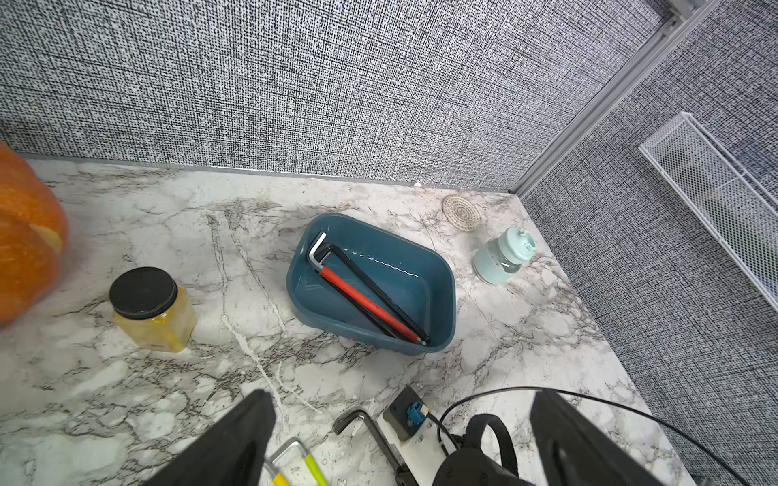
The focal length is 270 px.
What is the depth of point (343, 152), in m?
0.536
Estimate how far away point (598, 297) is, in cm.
67.6
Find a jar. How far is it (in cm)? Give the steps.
Pixel: (155, 314)
Edges: (129, 335), (177, 285)
Apparent size = √((177 − 129)² + (335 − 285)²) = 69 px
Physical size ≈ 6.5 cm
Depth = focal length × physical size ÷ apparent size = 270 × 6.5 ÷ 69 = 25.4 cm
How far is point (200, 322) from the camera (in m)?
0.326
